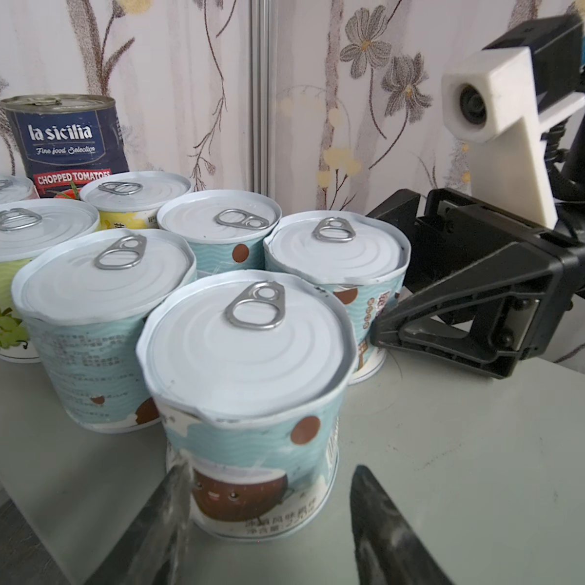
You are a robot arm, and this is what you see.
**Question:** How far must the arm move sideways so the gripper is aligned with the floor can at <247, 344>?
**Answer:** It's 6 millimetres left.

**Question:** To point the jaws dead-on at the white-lidded can at <88, 291>, how much should they move horizontally and vertically in the end effector's frame?
**Answer:** Translate 72 millimetres left and 28 millimetres up.

**Question:** Where is the floor can at <247, 344> vertically relative to where my hand is pointing, in the wrist camera image?
**Answer:** Roughly 23 millimetres up.

**Question:** Could you estimate how far the blue can at <65, 126> is from the camera?
**Answer:** 220 millimetres.

**Question:** Test item: indicate whether the blue can at <65, 126> is located left or right of the gripper.
**Answer:** Going by the photo, left.

